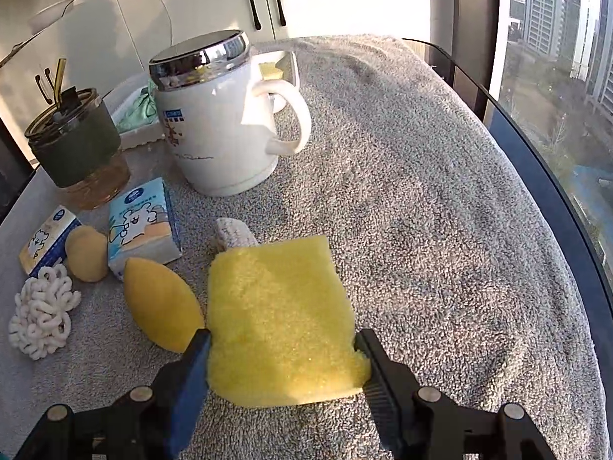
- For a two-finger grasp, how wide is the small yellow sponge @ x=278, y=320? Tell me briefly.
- The real width of the small yellow sponge @ x=278, y=320 is roughly 5.3 cm.
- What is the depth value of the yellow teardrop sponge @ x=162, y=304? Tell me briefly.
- From where the picture was taken, the yellow teardrop sponge @ x=162, y=304 is about 15.5 cm away.
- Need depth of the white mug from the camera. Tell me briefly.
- The white mug has a depth from the camera of 18.4 cm.
